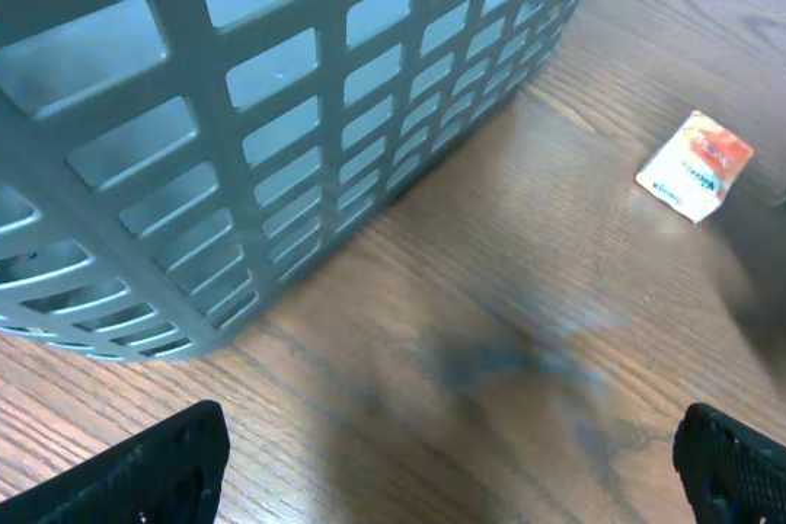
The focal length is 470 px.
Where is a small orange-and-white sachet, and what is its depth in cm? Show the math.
Pixel: (693, 163)
Opposite edges: (664, 144), (729, 189)
Span in the image = sqrt((729 - 664)^2 + (189 - 144)^2) = 79 px
Real span ≈ 5.3 cm
Depth = focal length * real span / span in the image = 470 * 5.3 / 79 = 31.5 cm
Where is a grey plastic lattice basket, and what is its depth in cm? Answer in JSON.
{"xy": [272, 162], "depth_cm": 14.5}
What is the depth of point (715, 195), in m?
0.319
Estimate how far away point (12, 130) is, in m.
0.078
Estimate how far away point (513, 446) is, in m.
0.244
